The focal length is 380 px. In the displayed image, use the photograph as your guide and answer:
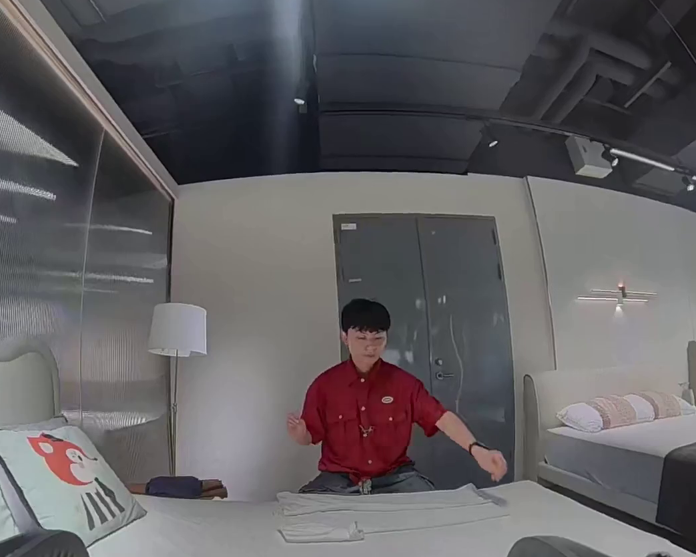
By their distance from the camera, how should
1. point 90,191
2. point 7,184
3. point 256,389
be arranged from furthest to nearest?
1. point 256,389
2. point 90,191
3. point 7,184

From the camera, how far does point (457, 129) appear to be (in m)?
2.857

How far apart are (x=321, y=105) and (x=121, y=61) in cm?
181.1

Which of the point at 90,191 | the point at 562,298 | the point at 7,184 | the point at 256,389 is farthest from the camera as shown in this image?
the point at 562,298

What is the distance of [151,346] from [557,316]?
323.8 cm

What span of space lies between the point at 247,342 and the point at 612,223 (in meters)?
3.766

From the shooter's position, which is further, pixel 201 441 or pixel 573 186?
pixel 573 186

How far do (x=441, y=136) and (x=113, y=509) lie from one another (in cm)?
313.8

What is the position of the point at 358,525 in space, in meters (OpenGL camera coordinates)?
(0.047, -0.702, -0.933)

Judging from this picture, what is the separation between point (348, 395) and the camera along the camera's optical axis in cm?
154.8

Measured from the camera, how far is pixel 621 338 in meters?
3.082

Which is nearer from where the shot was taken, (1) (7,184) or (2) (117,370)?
(1) (7,184)

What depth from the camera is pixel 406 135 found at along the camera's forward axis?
293.4 centimetres

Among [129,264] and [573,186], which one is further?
[573,186]

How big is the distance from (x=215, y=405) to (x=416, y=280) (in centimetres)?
188.9

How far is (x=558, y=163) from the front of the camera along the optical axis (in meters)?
3.579

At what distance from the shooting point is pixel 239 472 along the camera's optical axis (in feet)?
8.226

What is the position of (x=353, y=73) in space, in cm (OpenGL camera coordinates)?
(6.8, 130.9, -224.6)

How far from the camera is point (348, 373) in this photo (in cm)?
160.6

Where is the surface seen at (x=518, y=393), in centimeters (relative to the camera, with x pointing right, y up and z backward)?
(145.6, -88.6, -290.7)

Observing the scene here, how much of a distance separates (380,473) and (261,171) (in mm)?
2746

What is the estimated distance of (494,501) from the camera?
105.7 cm

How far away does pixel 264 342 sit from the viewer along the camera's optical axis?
2.864 m
